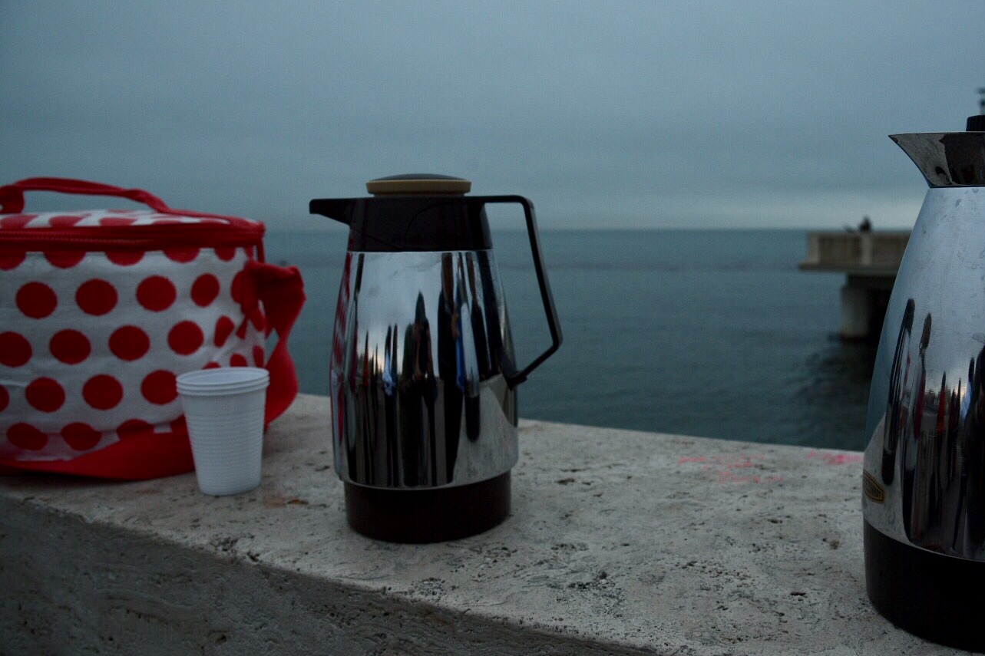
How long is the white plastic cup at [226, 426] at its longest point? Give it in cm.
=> 9.5
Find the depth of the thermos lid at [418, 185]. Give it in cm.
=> 61.0
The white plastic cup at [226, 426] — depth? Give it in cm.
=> 72.6
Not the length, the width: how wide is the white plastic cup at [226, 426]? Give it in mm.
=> 57
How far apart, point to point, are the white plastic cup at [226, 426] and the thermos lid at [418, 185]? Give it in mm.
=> 265
